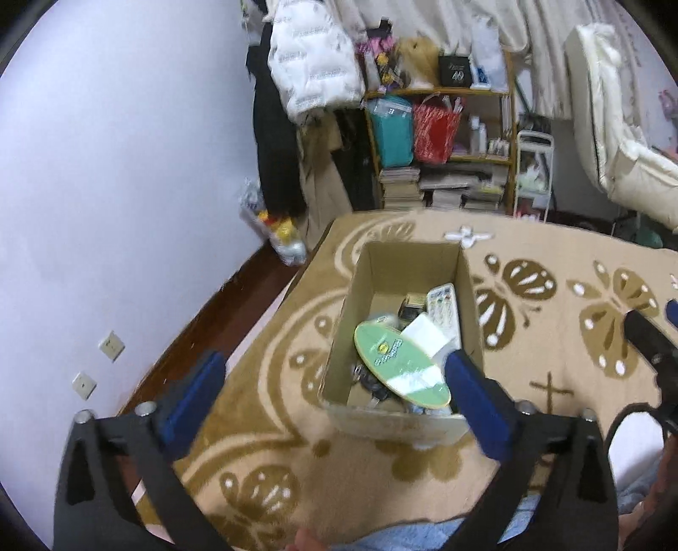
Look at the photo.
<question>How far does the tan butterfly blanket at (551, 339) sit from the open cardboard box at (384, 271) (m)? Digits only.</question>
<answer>0.30</answer>
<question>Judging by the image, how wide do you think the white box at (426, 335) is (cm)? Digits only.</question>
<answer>3</answer>
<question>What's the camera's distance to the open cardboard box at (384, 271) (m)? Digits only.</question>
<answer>0.40</answer>
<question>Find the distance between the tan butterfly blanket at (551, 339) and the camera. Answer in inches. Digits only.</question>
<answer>11</answer>
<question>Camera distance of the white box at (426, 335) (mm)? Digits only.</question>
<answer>290</answer>
